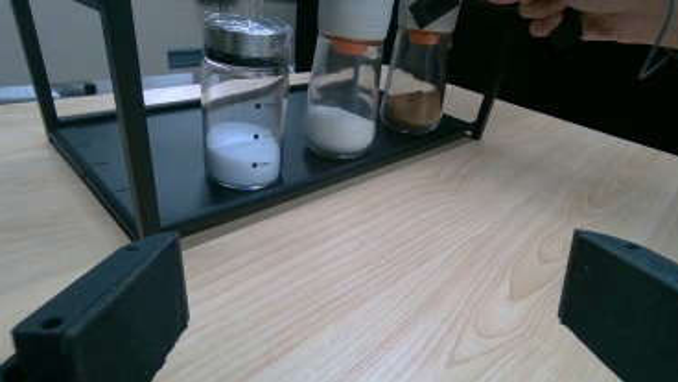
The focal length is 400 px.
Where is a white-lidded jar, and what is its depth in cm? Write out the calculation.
Position in the image: (341, 106)
Opposite edges: (312, 72), (378, 81)
Size in pixels = sqrt((378 - 312)^2 + (81 - 72)^2) = 67 px
Physical size: about 6.6 cm
Distance = focal length * physical size / size in pixels = 400 * 6.6 / 67 = 39.4 cm
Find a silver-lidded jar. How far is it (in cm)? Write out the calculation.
Position in the image: (244, 69)
Opposite edges: (201, 98), (284, 105)
Size in pixels = sqrt((284 - 201)^2 + (105 - 98)^2) = 83 px
Physical size: about 6.6 cm
Distance = focal length * physical size / size in pixels = 400 * 6.6 / 83 = 31.8 cm
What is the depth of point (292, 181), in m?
0.377
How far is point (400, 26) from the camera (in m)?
0.449
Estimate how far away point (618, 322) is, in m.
0.083
